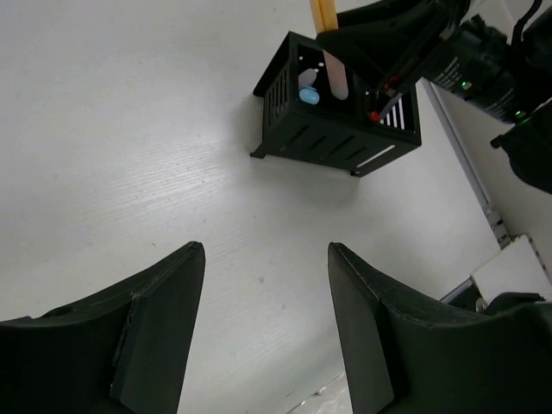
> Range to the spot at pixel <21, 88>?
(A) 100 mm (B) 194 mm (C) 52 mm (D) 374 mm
(D)
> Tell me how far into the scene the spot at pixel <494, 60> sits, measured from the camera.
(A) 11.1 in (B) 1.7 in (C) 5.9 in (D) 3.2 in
(A)
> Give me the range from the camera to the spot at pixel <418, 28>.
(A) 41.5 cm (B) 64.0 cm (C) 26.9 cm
(C)
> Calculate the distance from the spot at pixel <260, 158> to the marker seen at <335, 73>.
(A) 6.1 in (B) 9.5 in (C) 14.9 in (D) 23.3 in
(A)
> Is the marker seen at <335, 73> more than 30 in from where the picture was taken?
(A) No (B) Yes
(A)
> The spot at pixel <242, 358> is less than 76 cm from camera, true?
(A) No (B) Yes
(B)
